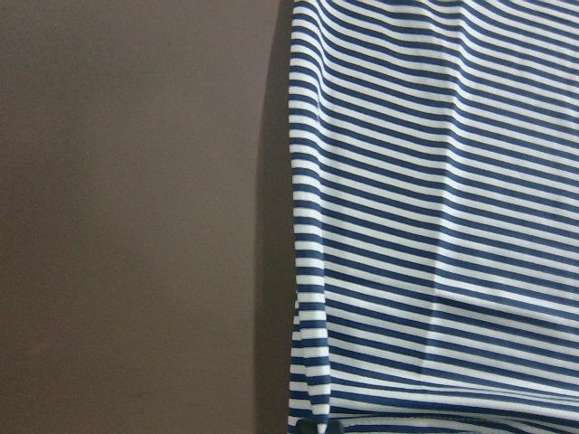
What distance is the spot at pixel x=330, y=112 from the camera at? approx. 19 cm
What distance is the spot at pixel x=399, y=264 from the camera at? approx. 18 cm
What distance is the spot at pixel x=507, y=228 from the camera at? approx. 19 cm
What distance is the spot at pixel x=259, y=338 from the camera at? approx. 17 cm
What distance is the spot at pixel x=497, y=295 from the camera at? approx. 19 cm
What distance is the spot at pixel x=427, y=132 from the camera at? approx. 19 cm
